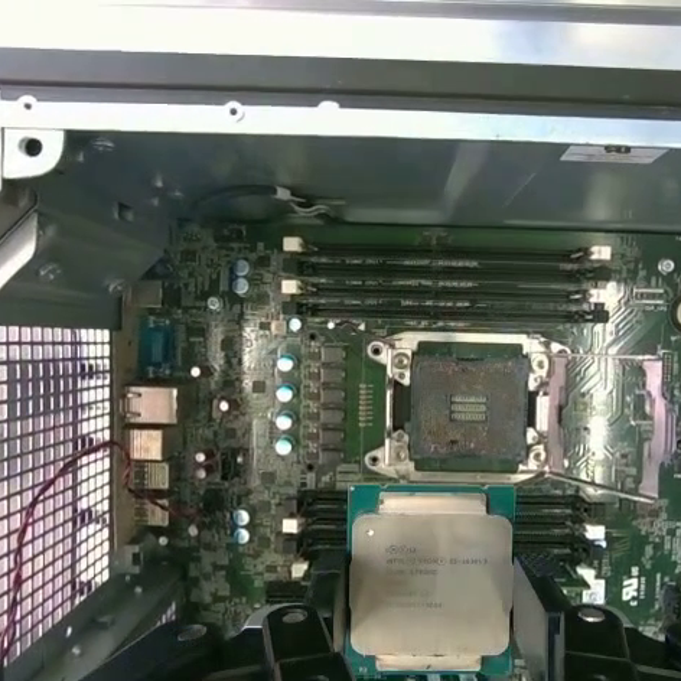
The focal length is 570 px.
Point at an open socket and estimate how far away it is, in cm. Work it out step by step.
Position in the image: (469, 406)
Opposite edges: (386, 401), (674, 424)
Apparent size = √((674 - 386)² + (424 - 401)²) = 289 px
Real size ≈ 14.9 cm
Distance from the camera = focal length × real size / apparent size = 570 × 14.9 / 289 = 29.4 cm
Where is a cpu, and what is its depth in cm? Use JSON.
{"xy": [430, 582], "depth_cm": 15.1}
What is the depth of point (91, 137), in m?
0.14
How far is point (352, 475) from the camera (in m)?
0.29
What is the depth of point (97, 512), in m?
0.24
